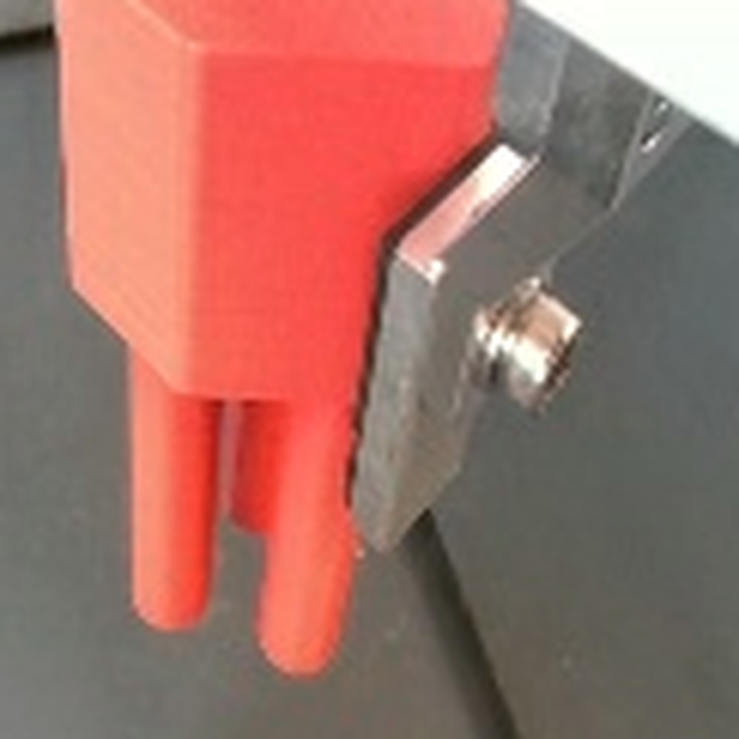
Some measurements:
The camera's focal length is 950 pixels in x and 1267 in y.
(1) Where along the depth axis is the prongs at 305,560, counting from the camera in centimetres? Just the number.
Solution: 16.6
(2) how far apart the spot at 402,33 and the prongs at 305,560
Give it in centimetres. Just the number.
Solution: 7.2
(3) Taking the spot at 402,33 as the reference, how far behind it is the spot at 596,542 in depth in centimetres? Just the number.
Solution: 11.6
(4) distance camera the spot at 299,15
Give it in centimetres. Just the number.
Solution: 12.1
(5) From this vantage point, how far off is the spot at 560,178 in centimetres? Just the number.
Solution: 11.1
(6) Determine whether the spot at 420,263 is located at a distance greater than 20 cm from the camera.
Solution: no
(7) What distance is the spot at 148,196 from the camera at in centimetres? Just the number.
Solution: 12.6
